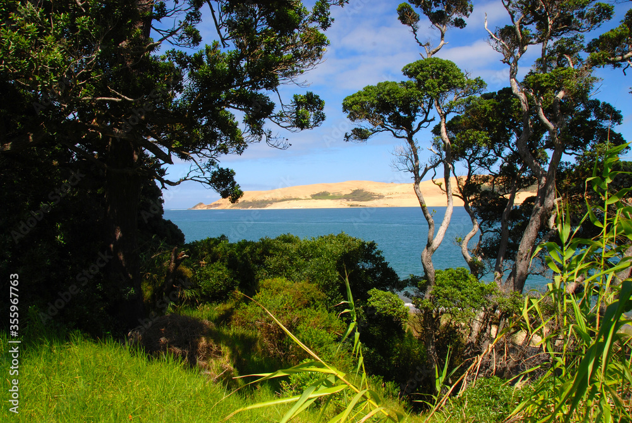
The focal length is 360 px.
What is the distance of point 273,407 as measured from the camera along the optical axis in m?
4.47

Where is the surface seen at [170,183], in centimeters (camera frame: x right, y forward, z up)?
(-291, 713, 57)

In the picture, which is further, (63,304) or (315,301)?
(315,301)

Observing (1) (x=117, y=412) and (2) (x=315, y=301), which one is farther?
(2) (x=315, y=301)

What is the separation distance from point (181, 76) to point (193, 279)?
570 cm

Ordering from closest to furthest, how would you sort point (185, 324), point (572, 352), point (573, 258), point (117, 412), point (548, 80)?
point (572, 352) < point (573, 258) < point (117, 412) < point (185, 324) < point (548, 80)

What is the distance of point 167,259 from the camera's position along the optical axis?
35.1 ft

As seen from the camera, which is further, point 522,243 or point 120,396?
point 522,243

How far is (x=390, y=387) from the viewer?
862 cm

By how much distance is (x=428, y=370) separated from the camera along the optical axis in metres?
9.68

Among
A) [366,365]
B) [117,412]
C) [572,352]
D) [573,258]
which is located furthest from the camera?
[366,365]

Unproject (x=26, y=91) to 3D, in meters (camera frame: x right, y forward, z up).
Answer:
(-4.43, 5.46, 1.82)

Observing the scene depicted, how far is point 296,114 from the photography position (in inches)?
295

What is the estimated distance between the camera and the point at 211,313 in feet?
30.6

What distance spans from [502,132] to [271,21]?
1291 cm

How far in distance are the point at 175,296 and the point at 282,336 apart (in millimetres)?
3151

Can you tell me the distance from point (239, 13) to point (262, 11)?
0.47m

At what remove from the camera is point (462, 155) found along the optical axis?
16.4 m

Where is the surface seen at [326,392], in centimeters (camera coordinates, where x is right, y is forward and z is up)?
(4, 122, -62)

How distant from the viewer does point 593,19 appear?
539 inches

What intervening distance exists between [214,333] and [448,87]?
13.9 metres

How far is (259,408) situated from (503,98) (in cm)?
1678

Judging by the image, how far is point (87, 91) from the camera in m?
5.29
